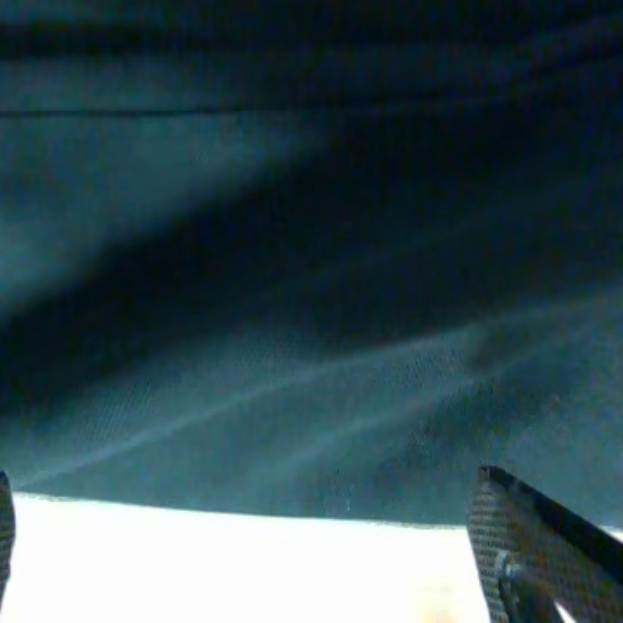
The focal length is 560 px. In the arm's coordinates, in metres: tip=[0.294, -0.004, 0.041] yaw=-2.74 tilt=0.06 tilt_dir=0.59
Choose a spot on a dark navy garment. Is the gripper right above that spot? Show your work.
Dark navy garment: pixel (267, 258)
Where the gripper would land: (250, 355)
Gap right in the image: about 0.003 m
Gap up in the image: about 0.026 m
Image right, in the arm's axes = (cos(yaw), sin(yaw)) = (cos(-2.74), sin(-2.74)) = (-0.920, -0.391)
Image up, in the arm's axes = (-sin(yaw), cos(yaw)) = (0.391, -0.920)
Move = gap right * image right + gap up * image up = 0.003 * (-0.920, -0.391) + 0.026 * (0.391, -0.920) = (0.007, -0.025) m
New position = tip + move = (0.294, -0.004) + (0.007, -0.025) = (0.301, -0.029) m
Length of the move = sqrt(0.007^2 + (-0.025)^2) = 0.026 m
Lined up (within 0.02 m)? 0.026 >= 0.02, so no
